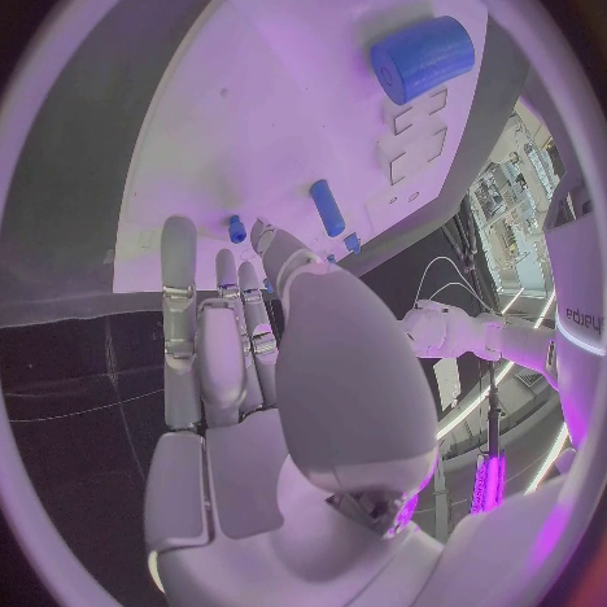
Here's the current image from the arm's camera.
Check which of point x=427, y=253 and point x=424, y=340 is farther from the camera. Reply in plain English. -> Seen from the camera, of point x=427, y=253 and point x=424, y=340 the further one is point x=427, y=253.
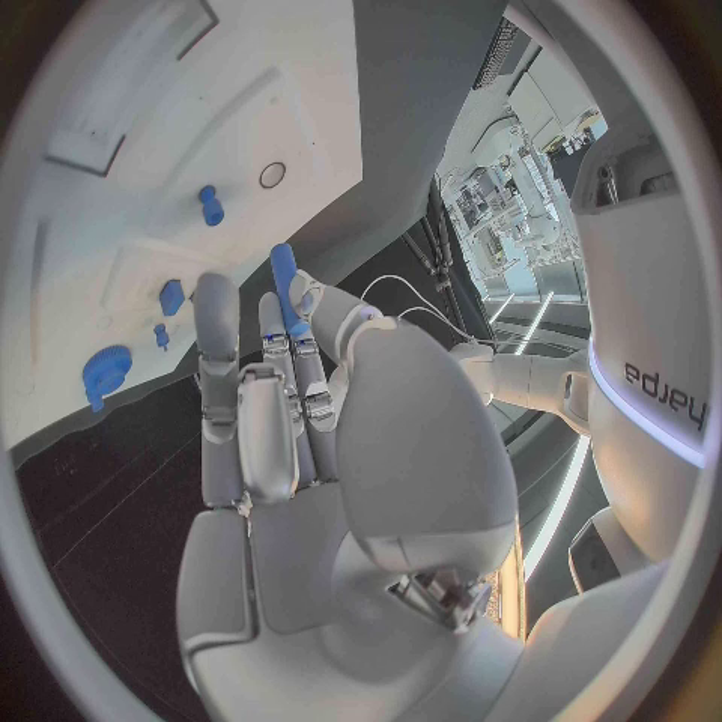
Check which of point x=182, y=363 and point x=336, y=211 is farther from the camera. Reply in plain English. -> Seen from the camera, of point x=182, y=363 and point x=336, y=211 the further one is point x=182, y=363.
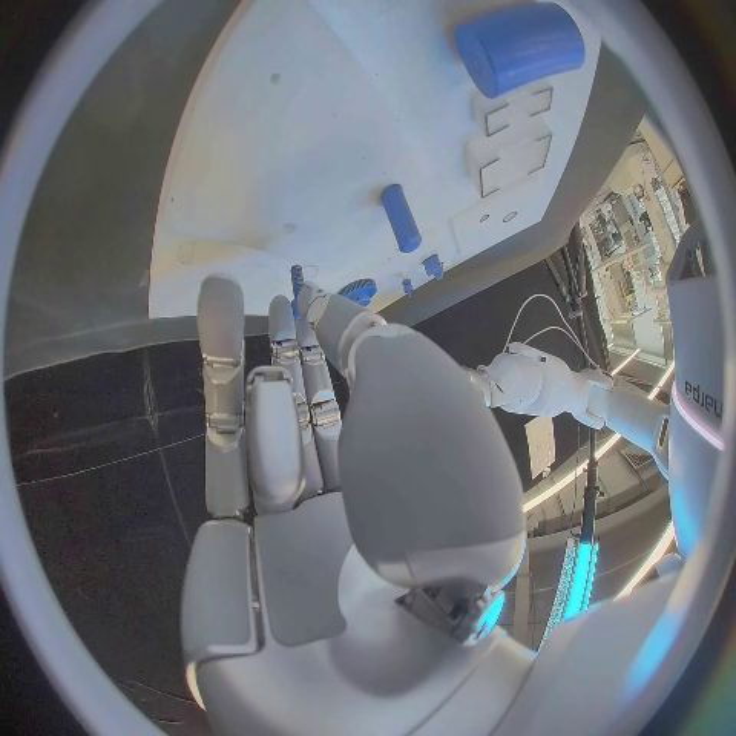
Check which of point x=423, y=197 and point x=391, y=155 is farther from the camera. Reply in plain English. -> Seen from the camera, of point x=423, y=197 and point x=391, y=155 the further one is point x=423, y=197.
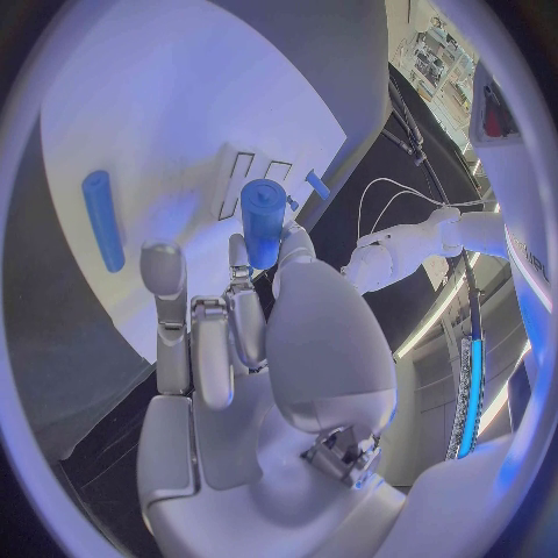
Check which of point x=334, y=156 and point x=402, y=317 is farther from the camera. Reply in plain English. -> Seen from the camera, of point x=334, y=156 and point x=402, y=317 the further one is point x=402, y=317.
